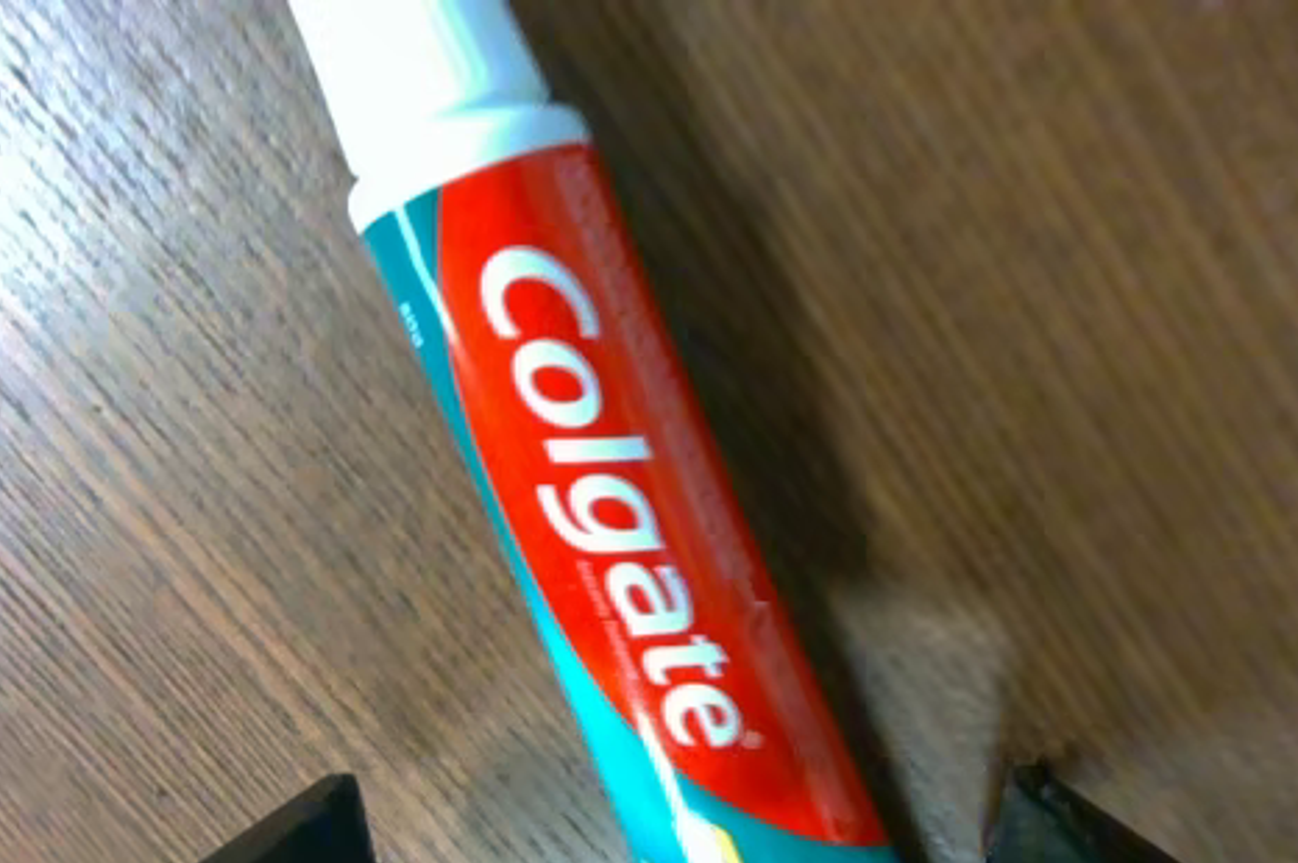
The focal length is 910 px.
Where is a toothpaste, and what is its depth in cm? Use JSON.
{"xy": [480, 207], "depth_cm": 7.4}
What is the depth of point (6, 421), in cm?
10.3
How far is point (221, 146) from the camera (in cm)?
9.4
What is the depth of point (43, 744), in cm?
11.1
